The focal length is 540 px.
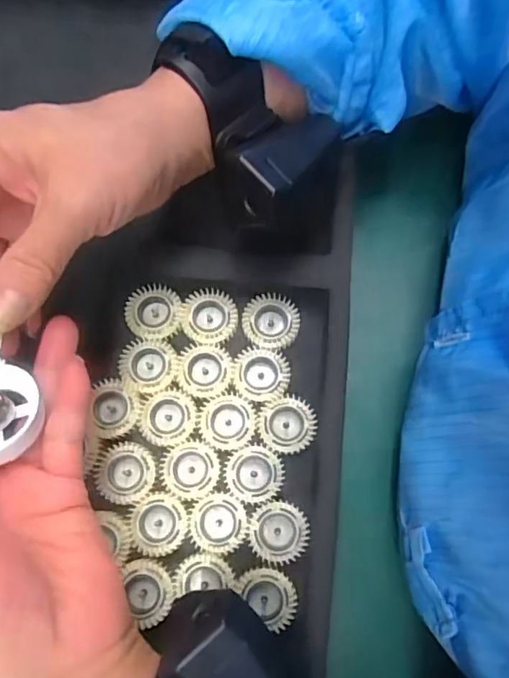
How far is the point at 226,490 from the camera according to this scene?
0.278 metres

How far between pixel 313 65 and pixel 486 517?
212 millimetres

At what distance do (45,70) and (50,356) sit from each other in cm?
23.8

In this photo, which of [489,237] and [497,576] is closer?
[497,576]

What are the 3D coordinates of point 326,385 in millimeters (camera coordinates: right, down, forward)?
(41, 27, 304)

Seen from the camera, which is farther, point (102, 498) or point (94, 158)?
point (102, 498)

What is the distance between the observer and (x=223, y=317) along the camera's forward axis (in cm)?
31.0

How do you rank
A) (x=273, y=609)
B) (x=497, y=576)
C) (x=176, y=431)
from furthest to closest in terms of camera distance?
(x=176, y=431) → (x=273, y=609) → (x=497, y=576)

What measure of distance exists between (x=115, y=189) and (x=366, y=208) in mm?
186

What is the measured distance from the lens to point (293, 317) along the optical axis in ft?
1.000

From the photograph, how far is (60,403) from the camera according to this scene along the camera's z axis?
230 mm

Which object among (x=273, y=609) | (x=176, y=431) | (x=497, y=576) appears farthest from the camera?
(x=176, y=431)

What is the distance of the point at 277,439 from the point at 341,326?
0.073 m

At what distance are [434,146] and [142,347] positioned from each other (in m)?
0.212

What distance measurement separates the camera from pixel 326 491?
28.9 cm

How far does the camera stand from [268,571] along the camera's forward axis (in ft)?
0.876

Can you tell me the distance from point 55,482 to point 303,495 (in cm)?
12.9

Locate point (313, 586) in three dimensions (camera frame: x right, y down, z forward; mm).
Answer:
(30, 124, 263)

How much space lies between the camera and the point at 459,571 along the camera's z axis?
21.0 centimetres

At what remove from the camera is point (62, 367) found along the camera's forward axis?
236mm

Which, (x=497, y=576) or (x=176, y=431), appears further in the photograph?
(x=176, y=431)

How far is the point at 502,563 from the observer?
196mm

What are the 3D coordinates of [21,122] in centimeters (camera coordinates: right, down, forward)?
(-8.9, -8.3, 21.4)
